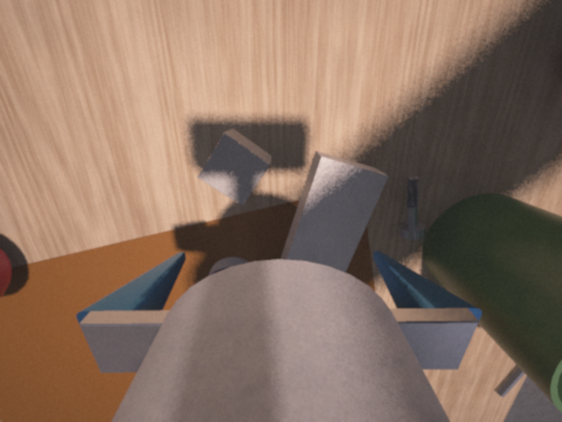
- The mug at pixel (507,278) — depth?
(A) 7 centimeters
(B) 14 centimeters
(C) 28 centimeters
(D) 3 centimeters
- (B) 14 centimeters
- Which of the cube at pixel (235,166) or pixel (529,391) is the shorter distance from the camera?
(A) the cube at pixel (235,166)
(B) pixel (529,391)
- (A) the cube at pixel (235,166)
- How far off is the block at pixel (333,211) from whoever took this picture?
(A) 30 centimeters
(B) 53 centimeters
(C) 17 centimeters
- (C) 17 centimeters
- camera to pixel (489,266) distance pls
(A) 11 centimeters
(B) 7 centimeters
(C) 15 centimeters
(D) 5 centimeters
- (C) 15 centimeters
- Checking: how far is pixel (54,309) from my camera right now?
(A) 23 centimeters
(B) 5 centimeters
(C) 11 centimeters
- (A) 23 centimeters
